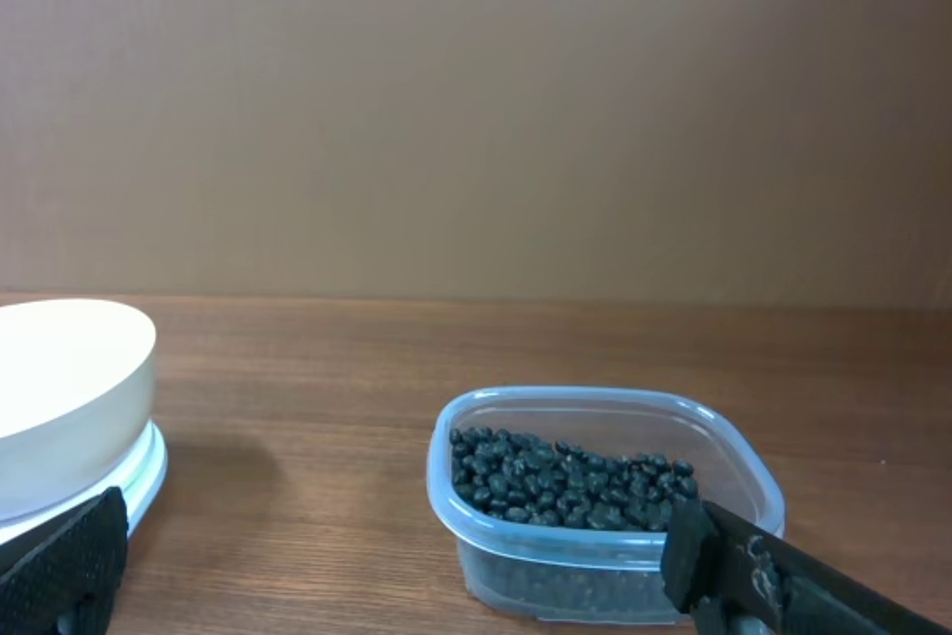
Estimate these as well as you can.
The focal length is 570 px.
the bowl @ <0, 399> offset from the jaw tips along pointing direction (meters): 0.246
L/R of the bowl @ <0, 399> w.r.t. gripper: left
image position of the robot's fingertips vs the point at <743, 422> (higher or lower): lower
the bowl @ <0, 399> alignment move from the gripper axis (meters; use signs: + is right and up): (-0.271, -0.136)
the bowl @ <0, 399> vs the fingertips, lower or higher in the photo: higher
